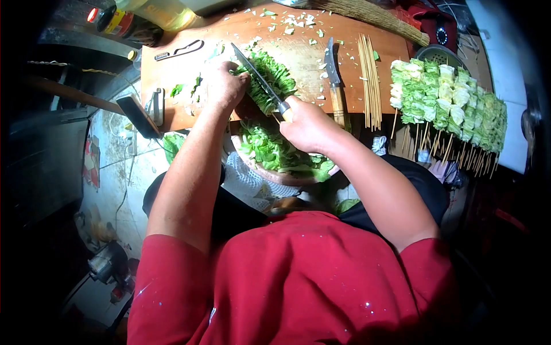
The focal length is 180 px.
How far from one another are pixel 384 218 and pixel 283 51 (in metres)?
0.390

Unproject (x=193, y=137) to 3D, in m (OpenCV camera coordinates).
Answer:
(-0.122, -0.040, 0.234)

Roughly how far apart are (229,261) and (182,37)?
52.5cm

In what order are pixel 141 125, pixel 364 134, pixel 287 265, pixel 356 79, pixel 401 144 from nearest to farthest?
pixel 287 265 → pixel 356 79 → pixel 141 125 → pixel 401 144 → pixel 364 134

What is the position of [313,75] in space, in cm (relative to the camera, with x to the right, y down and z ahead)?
(8.0, -20.3, 35.9)

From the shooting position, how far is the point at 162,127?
414 millimetres

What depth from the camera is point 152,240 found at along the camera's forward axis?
15.2cm

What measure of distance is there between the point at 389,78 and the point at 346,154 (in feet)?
0.970

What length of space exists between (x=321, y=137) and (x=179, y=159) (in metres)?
0.199

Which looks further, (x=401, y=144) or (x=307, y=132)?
(x=401, y=144)

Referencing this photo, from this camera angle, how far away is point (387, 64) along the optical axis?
0.329 meters

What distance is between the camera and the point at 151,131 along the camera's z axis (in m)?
0.403

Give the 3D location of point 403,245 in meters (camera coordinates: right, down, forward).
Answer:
(0.185, 0.117, 0.192)

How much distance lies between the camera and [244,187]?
59.7 cm

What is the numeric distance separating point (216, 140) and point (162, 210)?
131 mm

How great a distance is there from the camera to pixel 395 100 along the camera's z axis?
339 millimetres

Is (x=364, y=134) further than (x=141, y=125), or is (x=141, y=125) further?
(x=364, y=134)

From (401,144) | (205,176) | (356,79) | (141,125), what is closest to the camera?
(205,176)

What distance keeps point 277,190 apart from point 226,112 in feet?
1.508

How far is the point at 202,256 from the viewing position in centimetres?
18.8

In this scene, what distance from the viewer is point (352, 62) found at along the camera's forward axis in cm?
34.1

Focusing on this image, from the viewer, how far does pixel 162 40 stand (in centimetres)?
32.8

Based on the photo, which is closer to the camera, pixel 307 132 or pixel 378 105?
pixel 307 132
